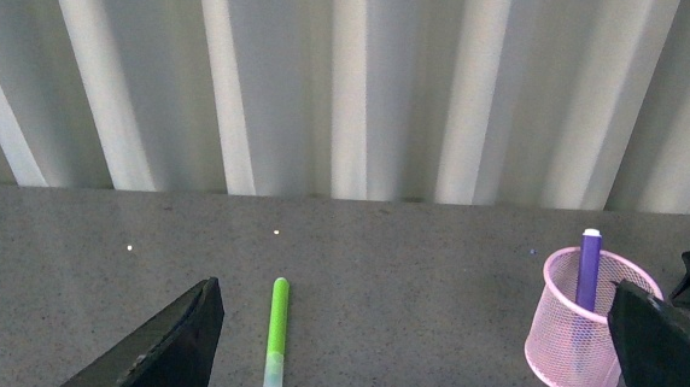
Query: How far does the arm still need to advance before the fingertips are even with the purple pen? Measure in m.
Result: around 0.256 m
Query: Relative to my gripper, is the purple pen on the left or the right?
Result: right
